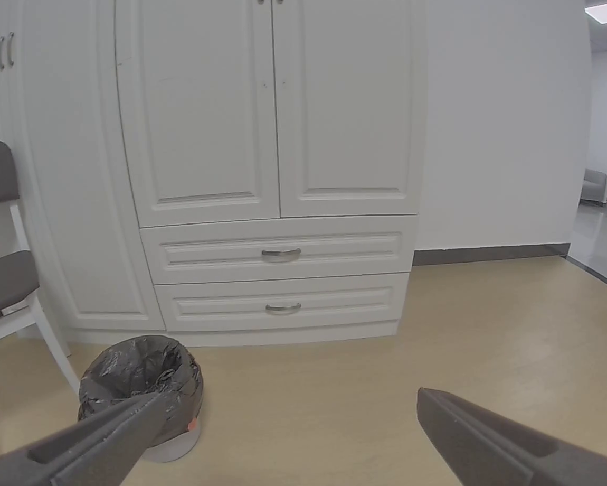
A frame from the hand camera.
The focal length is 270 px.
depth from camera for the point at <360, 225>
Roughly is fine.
Estimated at 758 mm.

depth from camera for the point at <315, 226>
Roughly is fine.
Estimated at 746 mm.

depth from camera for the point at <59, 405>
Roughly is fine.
Estimated at 555 mm.

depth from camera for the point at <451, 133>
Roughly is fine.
Estimated at 1214 mm.

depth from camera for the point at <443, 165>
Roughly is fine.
Estimated at 1276 mm.

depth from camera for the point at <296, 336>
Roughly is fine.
Estimated at 891 mm.

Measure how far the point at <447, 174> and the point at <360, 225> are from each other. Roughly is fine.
Around 841 mm.

